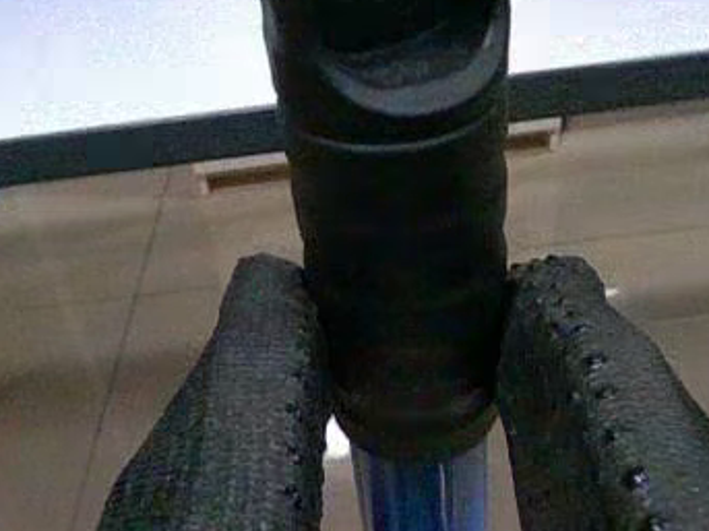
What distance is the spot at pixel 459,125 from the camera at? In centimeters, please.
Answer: It's about 7.8 centimeters away.
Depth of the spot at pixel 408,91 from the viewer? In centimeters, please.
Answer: It's 7.6 centimeters away.
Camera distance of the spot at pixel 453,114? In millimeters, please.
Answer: Close to 77 millimeters.
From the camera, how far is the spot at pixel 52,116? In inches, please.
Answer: It's about 12.9 inches away.
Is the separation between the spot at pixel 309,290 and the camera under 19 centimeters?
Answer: Yes
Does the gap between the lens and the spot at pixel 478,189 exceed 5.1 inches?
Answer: No
